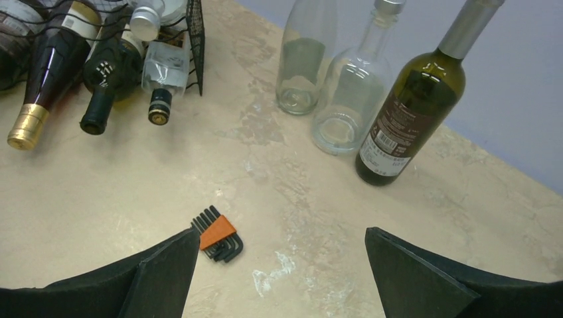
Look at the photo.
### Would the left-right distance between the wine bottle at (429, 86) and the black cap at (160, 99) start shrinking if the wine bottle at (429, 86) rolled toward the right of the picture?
No

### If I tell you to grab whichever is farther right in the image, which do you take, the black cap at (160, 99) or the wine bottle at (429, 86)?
The wine bottle

